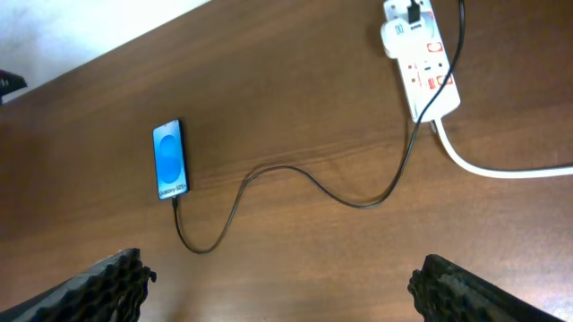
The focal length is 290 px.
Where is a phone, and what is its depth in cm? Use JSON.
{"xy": [170, 169], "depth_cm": 58.8}
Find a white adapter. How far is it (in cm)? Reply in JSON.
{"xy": [413, 40], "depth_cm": 41.4}
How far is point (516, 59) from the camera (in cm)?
41.1
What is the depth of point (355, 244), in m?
0.44
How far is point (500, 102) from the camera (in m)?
0.41
